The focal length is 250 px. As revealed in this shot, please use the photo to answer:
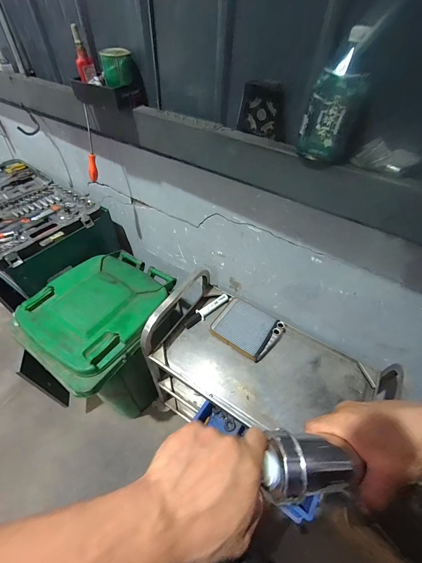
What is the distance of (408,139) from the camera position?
0.542 metres

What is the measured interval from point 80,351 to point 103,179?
2.463 ft

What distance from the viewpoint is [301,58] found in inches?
20.59

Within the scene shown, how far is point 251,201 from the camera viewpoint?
0.775m

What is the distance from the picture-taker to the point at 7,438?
4.180 feet

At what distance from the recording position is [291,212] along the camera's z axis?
2.358ft

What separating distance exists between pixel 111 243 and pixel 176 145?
71.3cm

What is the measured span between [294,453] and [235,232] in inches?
28.97

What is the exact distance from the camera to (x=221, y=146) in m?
0.648

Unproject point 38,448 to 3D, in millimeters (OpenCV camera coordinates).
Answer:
(-887, 855, 1295)

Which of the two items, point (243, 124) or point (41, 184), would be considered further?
point (41, 184)

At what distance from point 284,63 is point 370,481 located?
0.733 m

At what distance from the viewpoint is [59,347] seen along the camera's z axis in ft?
2.753

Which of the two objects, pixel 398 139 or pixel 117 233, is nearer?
pixel 398 139

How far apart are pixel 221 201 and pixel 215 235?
0.158 m

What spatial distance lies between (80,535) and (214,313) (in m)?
0.899

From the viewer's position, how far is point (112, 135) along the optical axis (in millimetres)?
785

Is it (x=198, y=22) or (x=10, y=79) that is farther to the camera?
(x=10, y=79)

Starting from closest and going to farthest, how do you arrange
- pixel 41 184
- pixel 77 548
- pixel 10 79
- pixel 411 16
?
pixel 77 548 < pixel 411 16 < pixel 10 79 < pixel 41 184

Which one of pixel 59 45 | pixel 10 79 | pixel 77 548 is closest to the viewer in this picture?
pixel 77 548

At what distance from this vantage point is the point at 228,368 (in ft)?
2.937

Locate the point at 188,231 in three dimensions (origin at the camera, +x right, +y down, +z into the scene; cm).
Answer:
(-9.3, -20.4, 103.4)

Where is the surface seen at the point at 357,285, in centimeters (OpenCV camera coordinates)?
(44.2, 1.1, 76.3)
